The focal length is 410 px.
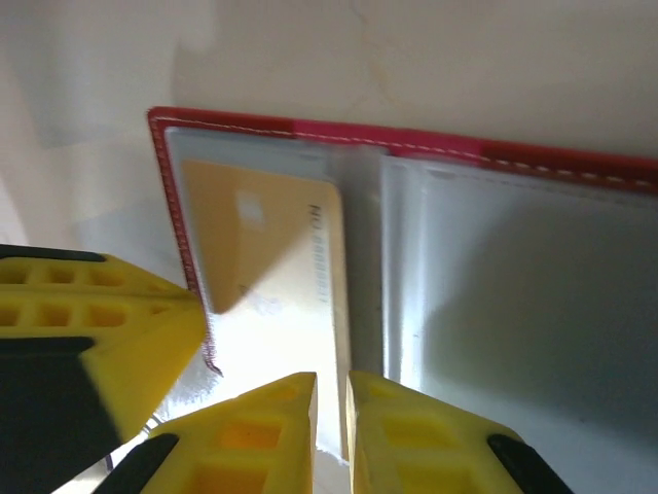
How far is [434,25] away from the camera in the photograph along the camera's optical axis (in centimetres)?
6.4

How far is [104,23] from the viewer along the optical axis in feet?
0.41

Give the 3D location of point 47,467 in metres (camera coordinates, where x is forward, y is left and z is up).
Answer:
(0.103, 0.072, -0.057)

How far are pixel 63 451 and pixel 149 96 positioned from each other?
0.10 m

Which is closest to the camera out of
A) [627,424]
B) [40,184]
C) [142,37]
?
[627,424]

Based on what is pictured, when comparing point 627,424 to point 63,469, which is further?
point 63,469

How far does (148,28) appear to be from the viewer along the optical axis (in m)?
0.11

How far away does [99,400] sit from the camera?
4.01 inches

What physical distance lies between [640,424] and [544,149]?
1.90 inches

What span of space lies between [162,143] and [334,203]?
0.07 meters

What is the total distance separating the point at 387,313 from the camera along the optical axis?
0.298ft

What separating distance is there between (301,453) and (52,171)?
0.732ft

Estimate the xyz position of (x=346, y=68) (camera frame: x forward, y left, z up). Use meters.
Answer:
(0.077, -0.004, 0.034)

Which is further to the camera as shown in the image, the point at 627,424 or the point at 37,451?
the point at 37,451

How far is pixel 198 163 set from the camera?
10.6cm

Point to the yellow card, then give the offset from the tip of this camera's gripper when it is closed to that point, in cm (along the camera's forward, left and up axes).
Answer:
[257, 247], offset (0.9, 1.9, 3.4)

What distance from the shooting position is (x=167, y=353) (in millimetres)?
117

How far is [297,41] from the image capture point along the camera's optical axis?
3.23 inches
